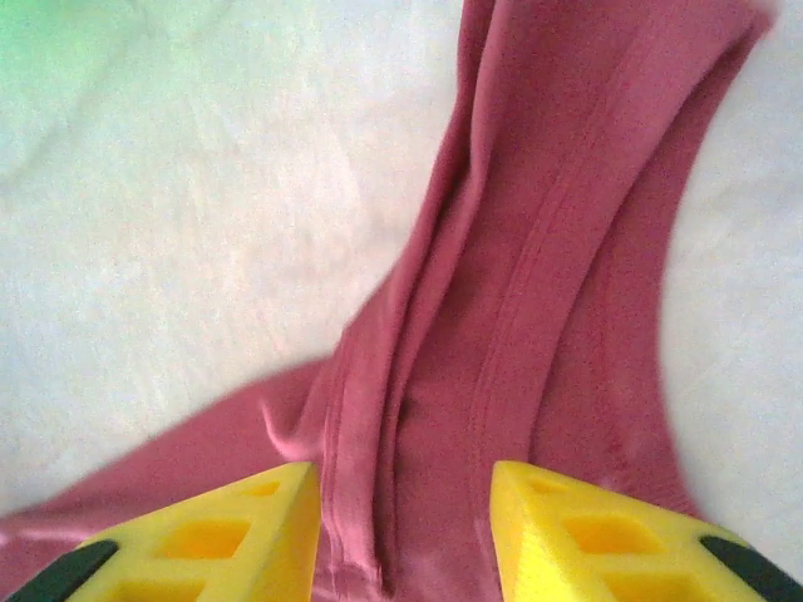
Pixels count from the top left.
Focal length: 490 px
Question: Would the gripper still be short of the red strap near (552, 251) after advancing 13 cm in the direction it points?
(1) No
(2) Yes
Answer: 1

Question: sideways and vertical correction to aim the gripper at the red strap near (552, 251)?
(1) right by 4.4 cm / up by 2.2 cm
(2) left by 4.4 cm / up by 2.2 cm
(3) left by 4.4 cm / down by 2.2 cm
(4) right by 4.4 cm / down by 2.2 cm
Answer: 1

